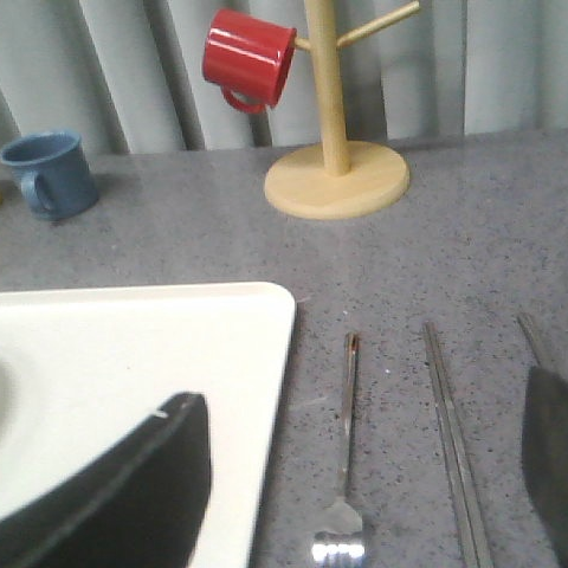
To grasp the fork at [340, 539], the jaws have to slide left.
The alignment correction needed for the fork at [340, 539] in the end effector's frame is 0.013 metres left and 0.163 metres down.
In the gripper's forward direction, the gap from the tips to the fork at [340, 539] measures 0.135 metres.
